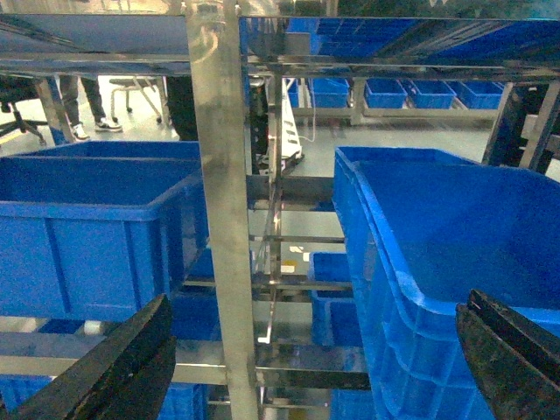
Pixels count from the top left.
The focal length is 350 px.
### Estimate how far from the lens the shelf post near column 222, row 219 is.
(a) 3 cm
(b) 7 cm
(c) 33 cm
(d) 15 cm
c

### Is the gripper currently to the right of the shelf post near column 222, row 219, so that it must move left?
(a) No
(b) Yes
b

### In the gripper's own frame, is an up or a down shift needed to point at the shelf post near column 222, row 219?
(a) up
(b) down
b

